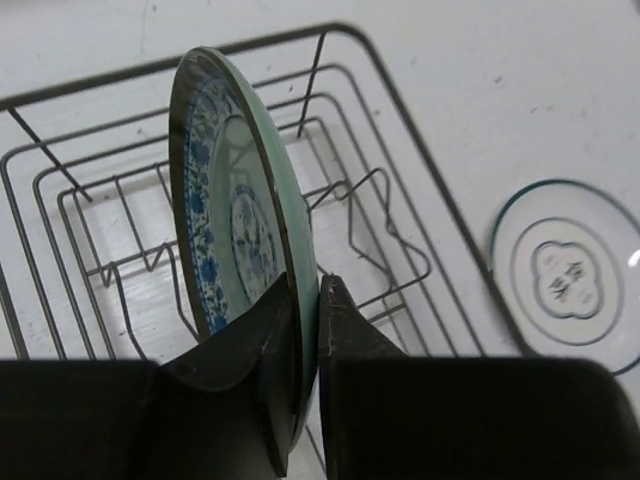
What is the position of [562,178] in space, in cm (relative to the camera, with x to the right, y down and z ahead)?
(23.8, -6.0, 45.3)

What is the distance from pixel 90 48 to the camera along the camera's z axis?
1.273ft

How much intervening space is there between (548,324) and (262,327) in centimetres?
37.9

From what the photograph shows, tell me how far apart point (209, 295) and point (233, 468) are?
0.182 m

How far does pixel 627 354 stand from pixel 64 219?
0.485 m

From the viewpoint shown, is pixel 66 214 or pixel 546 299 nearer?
pixel 66 214

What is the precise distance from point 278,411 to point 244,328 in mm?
19

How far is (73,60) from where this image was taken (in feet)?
1.255

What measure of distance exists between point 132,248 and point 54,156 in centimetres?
8.4

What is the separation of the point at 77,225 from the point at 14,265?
4.9 centimetres

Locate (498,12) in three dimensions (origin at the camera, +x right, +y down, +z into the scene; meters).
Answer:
(0.193, -0.246, 0.497)

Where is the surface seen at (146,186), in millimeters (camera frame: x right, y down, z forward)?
(-136, -42, 368)

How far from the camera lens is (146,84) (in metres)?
0.390

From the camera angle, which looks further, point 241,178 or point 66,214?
point 66,214

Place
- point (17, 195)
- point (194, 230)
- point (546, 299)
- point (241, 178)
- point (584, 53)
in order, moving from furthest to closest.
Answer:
point (584, 53)
point (546, 299)
point (17, 195)
point (194, 230)
point (241, 178)

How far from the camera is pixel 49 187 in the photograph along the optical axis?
1.159ft

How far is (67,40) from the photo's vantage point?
386mm

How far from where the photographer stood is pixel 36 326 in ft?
1.074

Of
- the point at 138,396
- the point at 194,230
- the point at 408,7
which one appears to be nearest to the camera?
the point at 138,396

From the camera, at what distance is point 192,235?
9.32 inches

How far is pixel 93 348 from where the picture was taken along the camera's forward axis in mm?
332

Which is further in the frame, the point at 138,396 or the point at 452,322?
the point at 452,322

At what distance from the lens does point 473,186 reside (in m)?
0.432
